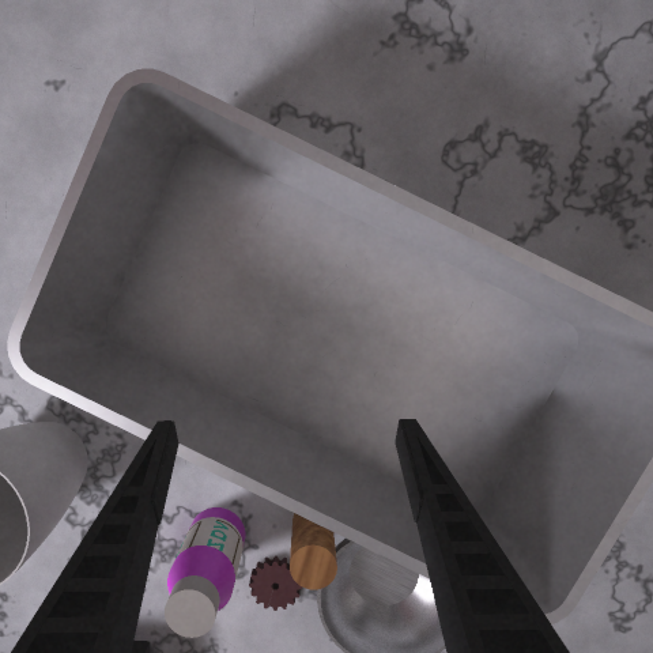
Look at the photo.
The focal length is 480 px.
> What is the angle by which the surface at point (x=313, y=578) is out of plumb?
Approximately 90°.
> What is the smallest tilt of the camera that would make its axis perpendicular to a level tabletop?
Approximately 7°.
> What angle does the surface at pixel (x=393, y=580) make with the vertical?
Approximately 90°.
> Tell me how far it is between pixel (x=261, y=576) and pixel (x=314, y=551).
Approximately 3 inches.
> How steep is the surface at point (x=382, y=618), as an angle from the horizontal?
Approximately 34°.
